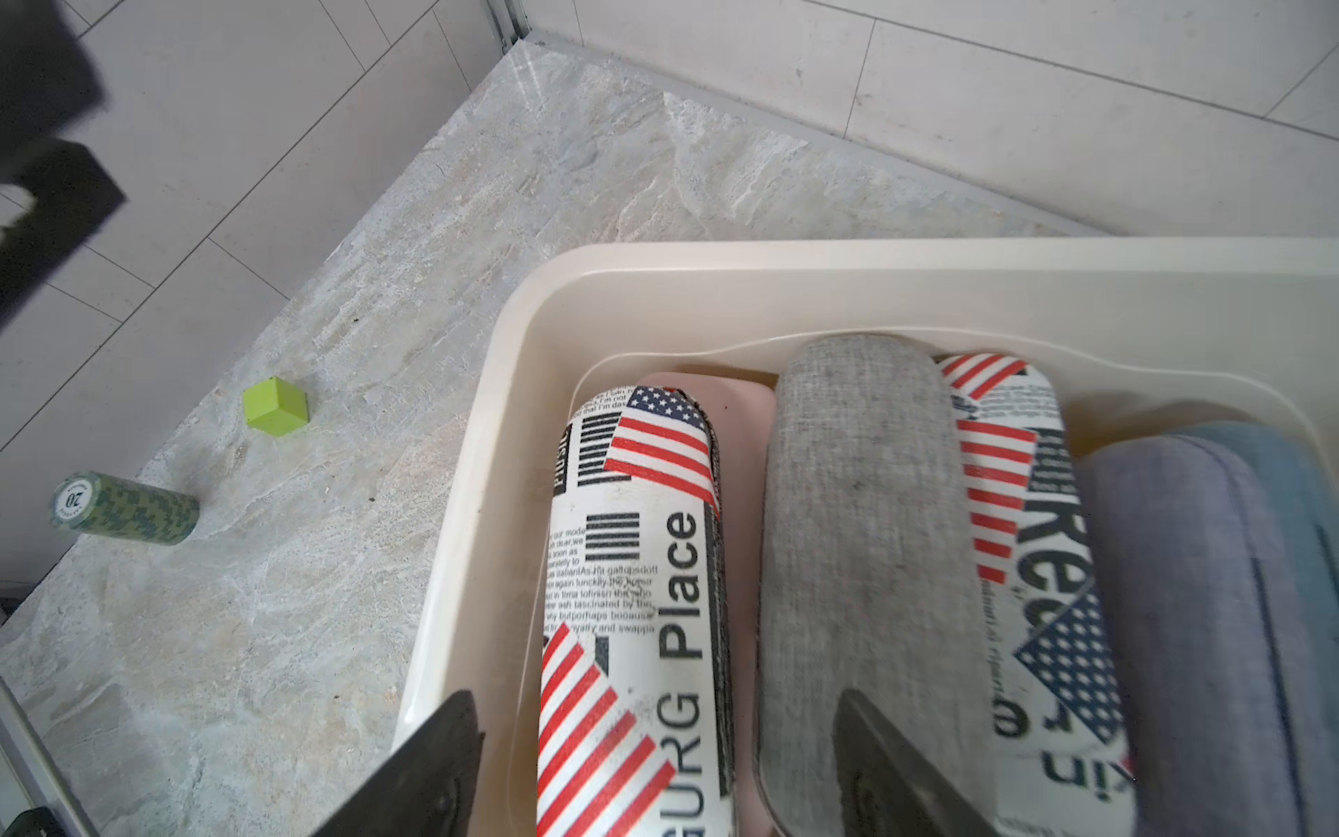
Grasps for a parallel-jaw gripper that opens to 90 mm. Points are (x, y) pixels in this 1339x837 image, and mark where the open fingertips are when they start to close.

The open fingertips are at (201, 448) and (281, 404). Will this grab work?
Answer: No

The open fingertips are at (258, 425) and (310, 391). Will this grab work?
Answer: Yes

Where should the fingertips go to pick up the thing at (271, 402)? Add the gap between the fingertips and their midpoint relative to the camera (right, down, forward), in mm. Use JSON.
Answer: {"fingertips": [[243, 437], [325, 395]], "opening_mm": 78, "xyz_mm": [-314, -23, 406]}

